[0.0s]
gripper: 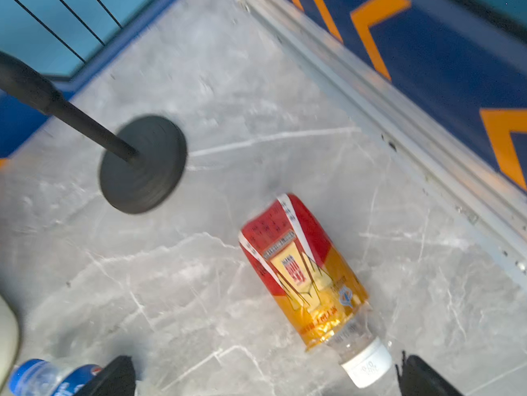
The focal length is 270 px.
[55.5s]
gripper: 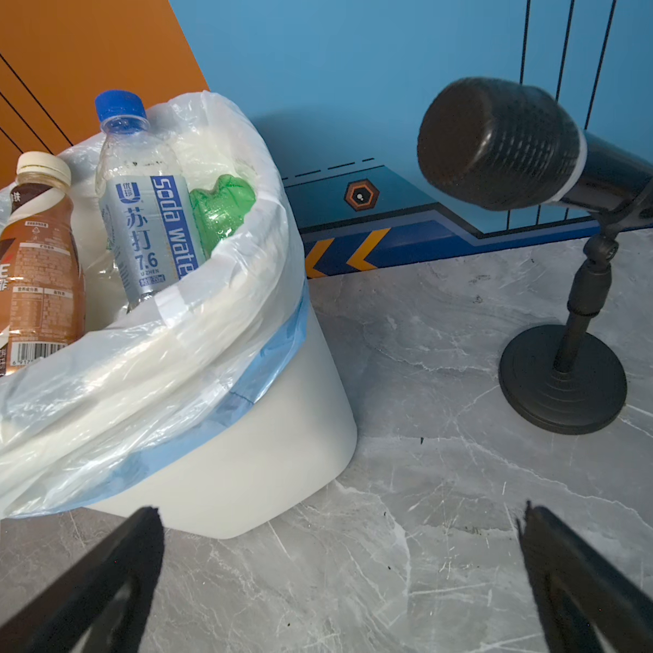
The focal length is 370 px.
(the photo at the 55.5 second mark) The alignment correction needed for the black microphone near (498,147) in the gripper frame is 5.6 cm right and 7.9 cm up.
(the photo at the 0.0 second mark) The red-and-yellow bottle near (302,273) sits 9.0 cm from the gripper's fingertips.
